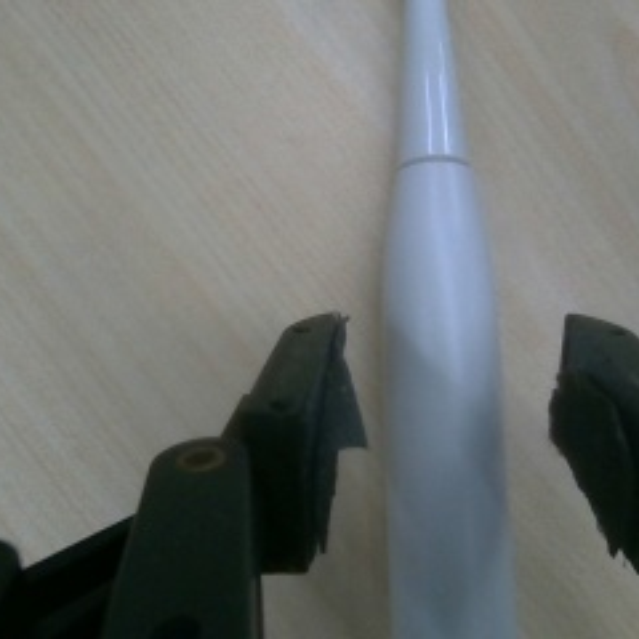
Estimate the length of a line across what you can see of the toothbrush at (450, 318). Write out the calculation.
Actual size ≈ 2.2 cm
Opposite edges: (386, 322), (492, 317)
Size in pixels = √((492 - 386)² + (322 - 317)²) = 106 px
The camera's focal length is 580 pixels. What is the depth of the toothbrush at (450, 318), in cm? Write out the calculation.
Depth = focal length × actual size / size in pixels = 580 × 2.2 / 106 = 12.0 cm
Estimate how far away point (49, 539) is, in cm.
12.8
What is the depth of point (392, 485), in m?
0.12
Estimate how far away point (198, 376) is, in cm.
13.3
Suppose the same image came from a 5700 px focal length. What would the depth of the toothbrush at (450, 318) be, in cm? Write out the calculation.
Depth = focal length × actual size / size in pixels = 5700 × 2.2 / 106 = 118.3 cm
